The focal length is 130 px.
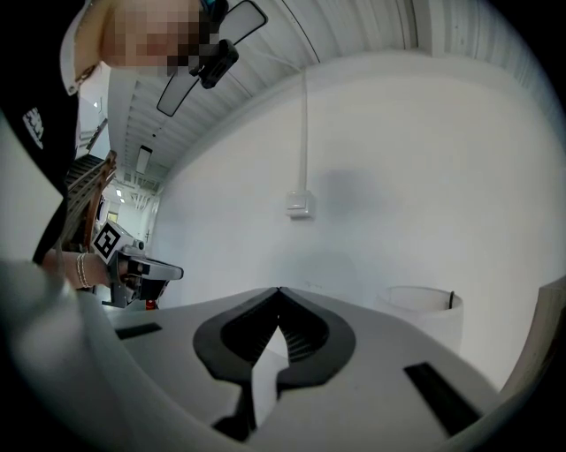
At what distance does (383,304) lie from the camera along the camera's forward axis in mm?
276

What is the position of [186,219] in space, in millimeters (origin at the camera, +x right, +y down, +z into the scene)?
(-864, -41, 1054)

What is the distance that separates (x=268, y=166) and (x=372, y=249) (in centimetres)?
55.6

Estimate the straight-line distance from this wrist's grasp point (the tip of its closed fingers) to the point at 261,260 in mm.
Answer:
435

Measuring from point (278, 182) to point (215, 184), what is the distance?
0.557 metres

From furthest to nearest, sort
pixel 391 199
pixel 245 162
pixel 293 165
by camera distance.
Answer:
1. pixel 245 162
2. pixel 293 165
3. pixel 391 199

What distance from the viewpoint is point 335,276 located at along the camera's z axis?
0.366 meters

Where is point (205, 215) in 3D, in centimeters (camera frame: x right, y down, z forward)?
(-52.6, -5.6, 84.8)

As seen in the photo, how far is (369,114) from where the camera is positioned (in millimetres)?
387

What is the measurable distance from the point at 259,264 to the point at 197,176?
3.692 feet

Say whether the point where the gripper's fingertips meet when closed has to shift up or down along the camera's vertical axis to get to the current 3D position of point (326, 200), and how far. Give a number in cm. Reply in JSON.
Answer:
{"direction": "up", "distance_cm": 13.1}

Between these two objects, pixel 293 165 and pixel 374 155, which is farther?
pixel 293 165

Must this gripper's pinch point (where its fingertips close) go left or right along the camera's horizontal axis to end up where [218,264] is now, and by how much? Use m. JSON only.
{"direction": "left", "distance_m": 0.333}

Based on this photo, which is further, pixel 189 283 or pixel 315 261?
pixel 189 283

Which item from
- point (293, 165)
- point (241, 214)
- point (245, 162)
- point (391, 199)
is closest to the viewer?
point (391, 199)

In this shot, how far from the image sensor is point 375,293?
0.296 metres

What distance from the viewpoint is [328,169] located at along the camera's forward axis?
44.5cm

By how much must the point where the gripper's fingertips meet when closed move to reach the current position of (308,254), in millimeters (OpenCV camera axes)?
(96, 50, 321)

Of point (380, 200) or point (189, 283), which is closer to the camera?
point (380, 200)

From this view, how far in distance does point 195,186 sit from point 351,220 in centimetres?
126.9

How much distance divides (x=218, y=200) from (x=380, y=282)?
88.5cm

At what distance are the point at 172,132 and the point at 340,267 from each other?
8.144 feet

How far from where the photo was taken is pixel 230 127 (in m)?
1.003

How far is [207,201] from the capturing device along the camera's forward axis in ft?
2.875

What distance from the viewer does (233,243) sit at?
63.1 centimetres

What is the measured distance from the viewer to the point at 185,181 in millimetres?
1331

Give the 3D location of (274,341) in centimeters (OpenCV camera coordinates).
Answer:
(-2.6, 45.2, 41.0)
